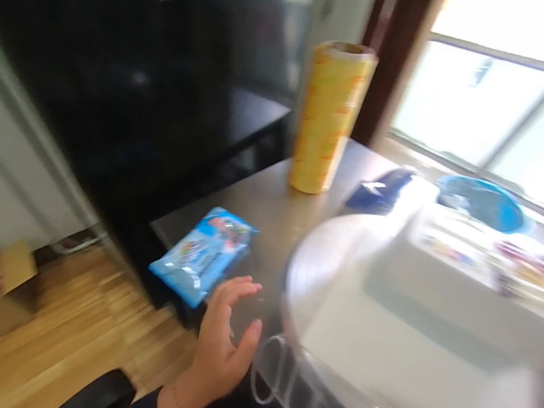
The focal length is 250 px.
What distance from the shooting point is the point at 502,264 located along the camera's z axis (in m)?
0.226

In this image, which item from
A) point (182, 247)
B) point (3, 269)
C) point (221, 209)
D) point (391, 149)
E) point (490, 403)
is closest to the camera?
point (490, 403)

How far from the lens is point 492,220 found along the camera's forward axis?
2.005ft

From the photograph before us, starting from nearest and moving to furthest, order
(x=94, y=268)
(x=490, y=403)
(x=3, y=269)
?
1. (x=490, y=403)
2. (x=3, y=269)
3. (x=94, y=268)

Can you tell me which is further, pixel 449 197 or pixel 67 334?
pixel 67 334

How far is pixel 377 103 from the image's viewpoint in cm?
86.7

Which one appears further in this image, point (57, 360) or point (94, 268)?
point (94, 268)

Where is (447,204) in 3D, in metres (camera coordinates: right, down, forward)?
(0.390, 0.002, 0.555)

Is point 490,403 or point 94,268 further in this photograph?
point 94,268

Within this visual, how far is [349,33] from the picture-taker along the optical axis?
722mm

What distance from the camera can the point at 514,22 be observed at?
0.745 m

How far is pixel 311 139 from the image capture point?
0.550 m

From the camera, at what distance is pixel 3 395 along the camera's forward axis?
850 mm

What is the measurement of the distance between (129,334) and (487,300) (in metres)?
1.225

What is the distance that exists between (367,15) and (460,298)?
2.471 feet

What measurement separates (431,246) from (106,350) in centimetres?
125.0

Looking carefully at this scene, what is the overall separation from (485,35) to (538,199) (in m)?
1.484

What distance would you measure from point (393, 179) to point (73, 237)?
144.6cm

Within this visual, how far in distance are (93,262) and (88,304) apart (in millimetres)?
209

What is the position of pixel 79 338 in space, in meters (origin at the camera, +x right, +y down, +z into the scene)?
(-0.782, 0.546, 1.018)

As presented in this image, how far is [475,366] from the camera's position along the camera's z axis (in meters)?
0.251

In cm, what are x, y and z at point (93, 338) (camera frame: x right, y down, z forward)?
(-73.1, 55.1, 102.5)

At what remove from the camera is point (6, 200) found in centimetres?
103.0
